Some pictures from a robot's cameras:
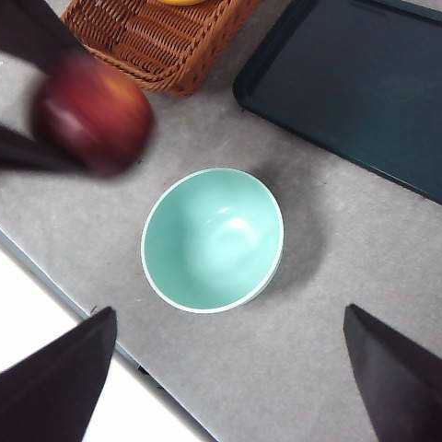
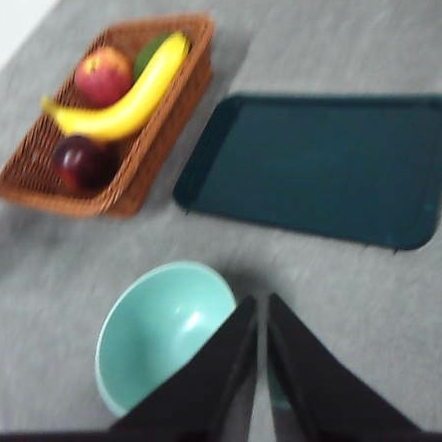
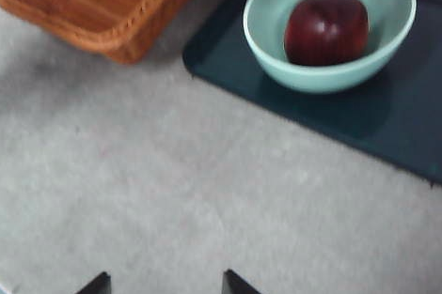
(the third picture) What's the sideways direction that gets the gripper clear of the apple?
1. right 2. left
2
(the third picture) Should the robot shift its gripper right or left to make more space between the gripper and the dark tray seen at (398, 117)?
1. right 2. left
2
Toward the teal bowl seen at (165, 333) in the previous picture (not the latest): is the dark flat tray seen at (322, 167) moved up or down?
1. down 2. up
1
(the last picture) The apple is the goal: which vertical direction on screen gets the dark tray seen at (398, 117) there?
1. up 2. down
1
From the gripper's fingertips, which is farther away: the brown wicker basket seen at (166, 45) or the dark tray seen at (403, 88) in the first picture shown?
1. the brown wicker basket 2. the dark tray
1
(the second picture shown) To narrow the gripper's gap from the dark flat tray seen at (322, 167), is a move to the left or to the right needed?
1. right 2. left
1
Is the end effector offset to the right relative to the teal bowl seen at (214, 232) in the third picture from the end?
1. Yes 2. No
1
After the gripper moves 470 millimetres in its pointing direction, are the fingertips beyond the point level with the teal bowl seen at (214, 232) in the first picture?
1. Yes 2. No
1
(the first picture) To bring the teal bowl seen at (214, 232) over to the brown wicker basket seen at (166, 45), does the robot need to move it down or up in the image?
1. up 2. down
1
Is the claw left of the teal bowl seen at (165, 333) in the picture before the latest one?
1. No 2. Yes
1
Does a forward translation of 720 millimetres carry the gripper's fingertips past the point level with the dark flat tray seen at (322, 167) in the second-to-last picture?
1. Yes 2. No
1
